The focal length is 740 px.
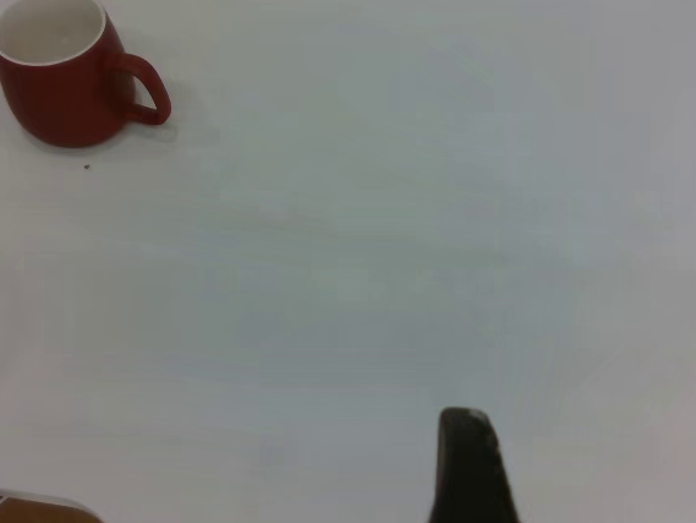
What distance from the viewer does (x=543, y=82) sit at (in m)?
0.633

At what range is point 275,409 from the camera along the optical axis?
0.480 m

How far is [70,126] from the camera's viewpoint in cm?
55.2

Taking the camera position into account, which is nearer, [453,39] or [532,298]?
[532,298]

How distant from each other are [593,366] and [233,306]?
0.247 m

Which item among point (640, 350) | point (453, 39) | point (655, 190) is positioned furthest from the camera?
point (453, 39)

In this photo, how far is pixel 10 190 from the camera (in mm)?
560

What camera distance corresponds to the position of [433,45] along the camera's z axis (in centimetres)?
65.2

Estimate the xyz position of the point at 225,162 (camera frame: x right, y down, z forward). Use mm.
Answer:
(-96, -78, 580)

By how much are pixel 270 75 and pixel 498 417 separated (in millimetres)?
337

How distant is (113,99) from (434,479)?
0.354m

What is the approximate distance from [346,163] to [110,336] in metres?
0.220

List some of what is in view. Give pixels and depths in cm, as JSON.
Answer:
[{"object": "red cup", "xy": [64, 92], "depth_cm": 52.1}]

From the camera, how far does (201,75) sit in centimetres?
62.6

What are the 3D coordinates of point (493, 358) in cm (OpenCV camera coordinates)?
(9.8, 6.5, 50.4)

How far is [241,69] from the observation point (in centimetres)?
63.1

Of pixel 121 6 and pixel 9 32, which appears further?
pixel 121 6

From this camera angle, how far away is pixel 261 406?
1.578ft
